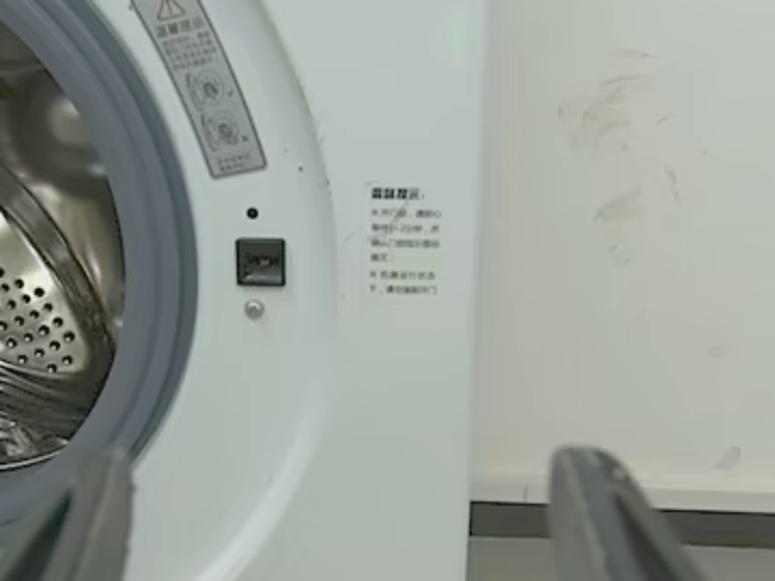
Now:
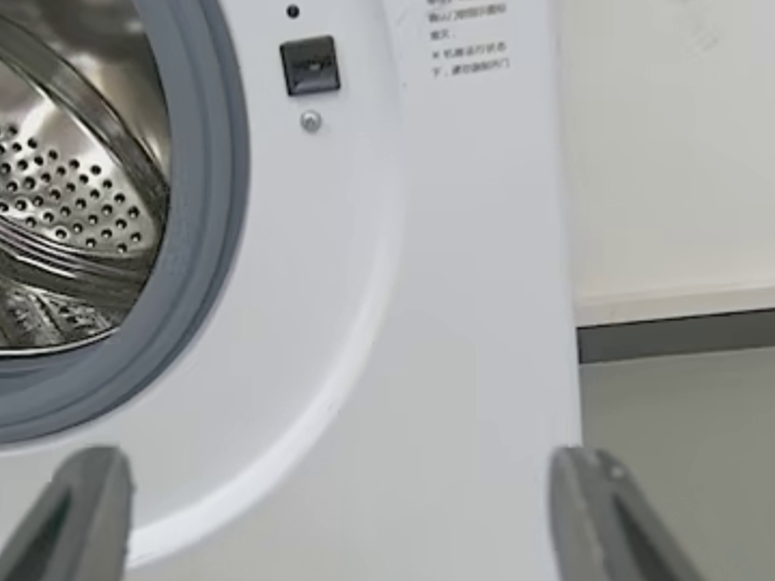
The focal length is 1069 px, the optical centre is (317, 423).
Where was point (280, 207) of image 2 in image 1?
[217, 377]
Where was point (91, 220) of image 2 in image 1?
[26, 337]
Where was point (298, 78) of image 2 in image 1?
[248, 270]
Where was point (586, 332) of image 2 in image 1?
[479, 507]
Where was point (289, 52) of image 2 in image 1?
[243, 247]
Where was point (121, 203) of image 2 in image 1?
[58, 326]
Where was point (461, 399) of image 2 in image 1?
[357, 576]
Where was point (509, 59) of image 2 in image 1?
[436, 286]
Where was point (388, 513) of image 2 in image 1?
out of view
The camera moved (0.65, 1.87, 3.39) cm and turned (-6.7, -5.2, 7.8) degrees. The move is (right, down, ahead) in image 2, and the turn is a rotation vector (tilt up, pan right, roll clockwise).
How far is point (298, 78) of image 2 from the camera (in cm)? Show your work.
Same point in image 1: (248, 270)
Lens distortion: small
With the camera's turn undone = (248, 270) rotated by (6.7, 5.2, -7.8) degrees = (315, 145)
Parallax in y = 145 - 78 = 67 px
Pixels from centre = 145 - 423 = -278 px
Depth = (focal length * move down - pixels from centre * move ahead) / parallax = (1069 * 1.87 - (-278) * 3.39) / 67 = (1999.03 - (-942.42)) / 67 = 2941.45 / 67 = 43.9 cm
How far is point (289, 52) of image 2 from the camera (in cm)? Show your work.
Same point in image 1: (243, 247)
Lens distortion: small
With the camera's turn undone = (243, 247) rotated by (6.7, 5.2, -7.8) degrees = (307, 122)
Parallax in y = 122 - 52 = 70 px
Pixels from centre = 122 - 423 = -301 px
Depth = (focal length * move down - pixels from centre * move ahead) / parallax = (1069 * 1.87 - (-301) * 3.39) / 70 = (1999.03 - (-1020.39)) / 70 = 3019.42 / 70 = 43.1 cm
